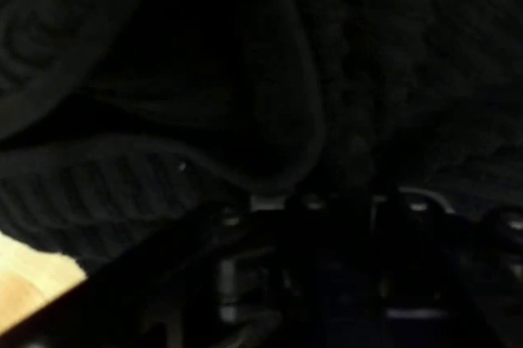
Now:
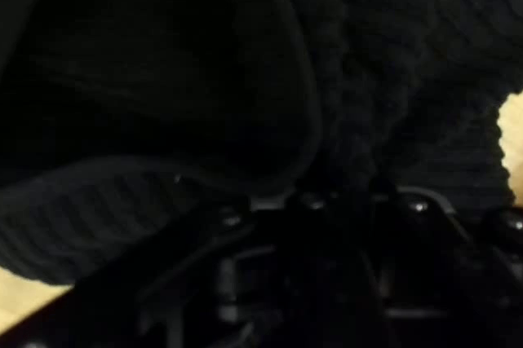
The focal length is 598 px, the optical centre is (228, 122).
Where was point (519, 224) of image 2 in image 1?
on the gripper
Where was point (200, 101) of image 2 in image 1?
moved
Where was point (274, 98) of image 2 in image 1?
moved
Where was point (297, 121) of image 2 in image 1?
moved
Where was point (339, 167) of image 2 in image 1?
on the gripper
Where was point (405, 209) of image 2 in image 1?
on the gripper
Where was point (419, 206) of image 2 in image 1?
on the gripper
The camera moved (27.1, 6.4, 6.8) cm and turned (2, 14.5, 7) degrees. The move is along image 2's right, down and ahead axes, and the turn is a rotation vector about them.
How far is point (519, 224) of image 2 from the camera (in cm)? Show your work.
In image 1: it moves with the camera, so can't triangulate
Estimated depth ≈ 12.1 cm
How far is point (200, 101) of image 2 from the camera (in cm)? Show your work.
In image 1: it moved, so can't triangulate
Estimated depth ≈ 15.6 cm
